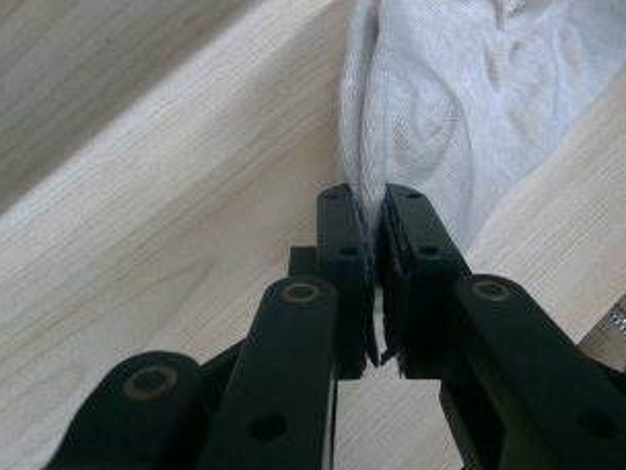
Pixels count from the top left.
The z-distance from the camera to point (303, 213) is 15 cm.
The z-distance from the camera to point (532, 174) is 17 cm.
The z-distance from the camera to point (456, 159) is 14 cm.
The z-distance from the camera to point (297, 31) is 15 cm.
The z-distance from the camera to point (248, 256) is 15 cm.
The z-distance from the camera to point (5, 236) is 13 cm.
